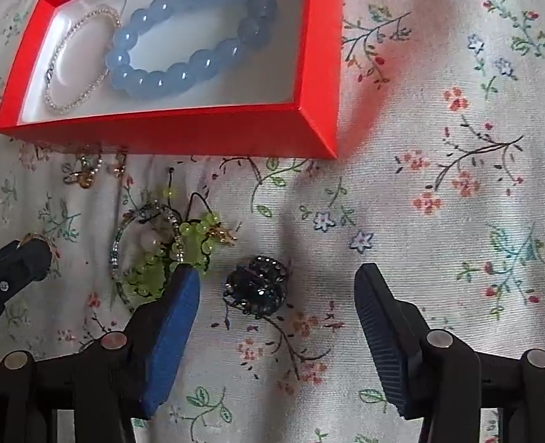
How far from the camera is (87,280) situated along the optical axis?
18.8cm

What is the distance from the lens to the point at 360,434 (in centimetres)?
12.7

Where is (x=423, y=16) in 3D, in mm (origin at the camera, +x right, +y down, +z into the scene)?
(72, -96, 136)

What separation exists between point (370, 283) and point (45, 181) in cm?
21.6

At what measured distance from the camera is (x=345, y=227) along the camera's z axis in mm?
143

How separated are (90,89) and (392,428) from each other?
21.0 centimetres

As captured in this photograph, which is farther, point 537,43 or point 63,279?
point 63,279

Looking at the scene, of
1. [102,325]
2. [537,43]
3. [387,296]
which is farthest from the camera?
[102,325]

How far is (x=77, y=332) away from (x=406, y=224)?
0.190 m

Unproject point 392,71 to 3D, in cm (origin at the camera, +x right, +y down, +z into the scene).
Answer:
(5.3, -6.5, 13.9)

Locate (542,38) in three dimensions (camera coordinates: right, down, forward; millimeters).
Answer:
(134, -86, 118)

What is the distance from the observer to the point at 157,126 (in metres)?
0.122

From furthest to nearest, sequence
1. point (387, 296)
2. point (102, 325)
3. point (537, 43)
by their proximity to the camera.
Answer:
1. point (102, 325)
2. point (537, 43)
3. point (387, 296)

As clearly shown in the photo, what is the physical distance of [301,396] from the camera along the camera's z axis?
5.29 inches

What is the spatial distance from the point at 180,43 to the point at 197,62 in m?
0.022

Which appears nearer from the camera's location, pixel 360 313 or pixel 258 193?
pixel 360 313

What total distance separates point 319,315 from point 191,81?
106mm

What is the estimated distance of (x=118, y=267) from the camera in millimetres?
182

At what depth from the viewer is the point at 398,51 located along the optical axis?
0.140 metres

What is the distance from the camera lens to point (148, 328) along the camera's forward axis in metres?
0.088

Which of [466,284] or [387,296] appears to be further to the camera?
[466,284]

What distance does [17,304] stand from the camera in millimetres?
201

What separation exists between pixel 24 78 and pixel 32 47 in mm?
21
